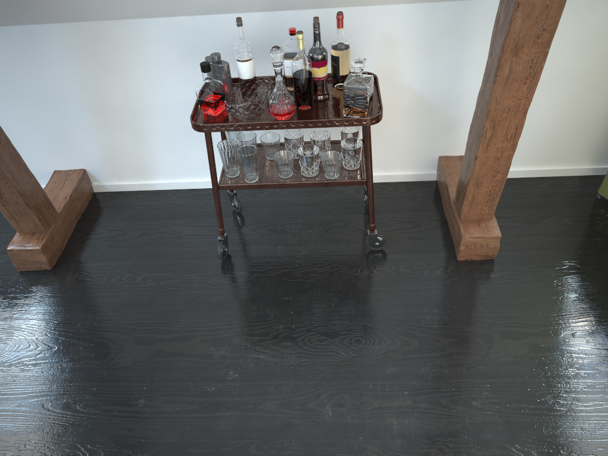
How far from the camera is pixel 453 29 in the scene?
7.65 feet

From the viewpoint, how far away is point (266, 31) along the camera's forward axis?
2363 millimetres

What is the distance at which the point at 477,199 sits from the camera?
2284 millimetres

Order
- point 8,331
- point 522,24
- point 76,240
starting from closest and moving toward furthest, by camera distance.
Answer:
point 522,24 → point 8,331 → point 76,240

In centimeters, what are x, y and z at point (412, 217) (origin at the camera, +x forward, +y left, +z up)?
(267, -55, 6)

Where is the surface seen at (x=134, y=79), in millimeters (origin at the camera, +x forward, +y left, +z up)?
(2540, 818, 715)

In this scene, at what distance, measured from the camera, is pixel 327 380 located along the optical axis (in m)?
2.01

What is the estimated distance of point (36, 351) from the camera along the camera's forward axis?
2.20 metres

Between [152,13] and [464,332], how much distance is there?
1.89 meters

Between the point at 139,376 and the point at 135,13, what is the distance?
5.05 feet

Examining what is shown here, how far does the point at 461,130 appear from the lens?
2673mm

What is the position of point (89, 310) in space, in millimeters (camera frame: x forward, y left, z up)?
(2344, 953, -369)

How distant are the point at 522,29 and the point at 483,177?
2.20ft

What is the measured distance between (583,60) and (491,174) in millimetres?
783

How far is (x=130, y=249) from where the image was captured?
263cm

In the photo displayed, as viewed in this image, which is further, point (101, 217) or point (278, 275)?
point (101, 217)

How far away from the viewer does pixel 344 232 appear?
2615 millimetres

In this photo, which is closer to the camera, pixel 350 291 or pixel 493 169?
pixel 493 169

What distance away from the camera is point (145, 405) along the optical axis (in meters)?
1.98

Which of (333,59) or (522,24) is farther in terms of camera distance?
(333,59)

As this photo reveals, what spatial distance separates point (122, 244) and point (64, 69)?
0.88 meters

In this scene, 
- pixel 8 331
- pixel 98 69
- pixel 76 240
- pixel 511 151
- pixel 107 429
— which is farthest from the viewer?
pixel 76 240

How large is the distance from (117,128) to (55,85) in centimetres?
34
